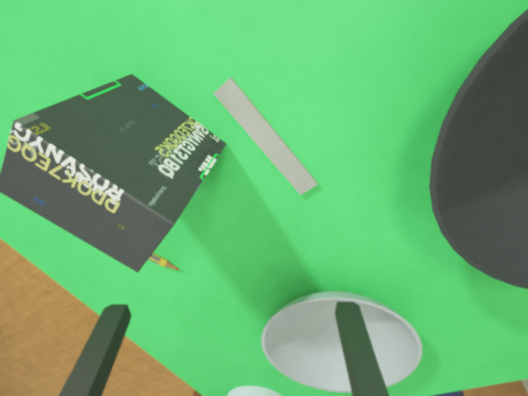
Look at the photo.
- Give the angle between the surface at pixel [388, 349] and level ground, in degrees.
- 42 degrees
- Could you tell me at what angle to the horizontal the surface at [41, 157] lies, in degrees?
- 0 degrees
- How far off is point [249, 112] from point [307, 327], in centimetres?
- 23.1 centimeters
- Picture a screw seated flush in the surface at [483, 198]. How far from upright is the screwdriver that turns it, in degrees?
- 44 degrees
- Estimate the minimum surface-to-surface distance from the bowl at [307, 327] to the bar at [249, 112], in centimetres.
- 8.7 centimeters
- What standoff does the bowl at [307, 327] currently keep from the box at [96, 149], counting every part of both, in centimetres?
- 12.5 centimeters
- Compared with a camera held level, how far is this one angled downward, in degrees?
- 57 degrees
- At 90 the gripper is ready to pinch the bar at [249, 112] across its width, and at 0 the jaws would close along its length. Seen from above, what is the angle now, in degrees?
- 50 degrees
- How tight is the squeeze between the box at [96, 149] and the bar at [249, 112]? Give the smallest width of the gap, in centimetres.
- 1.9 centimeters
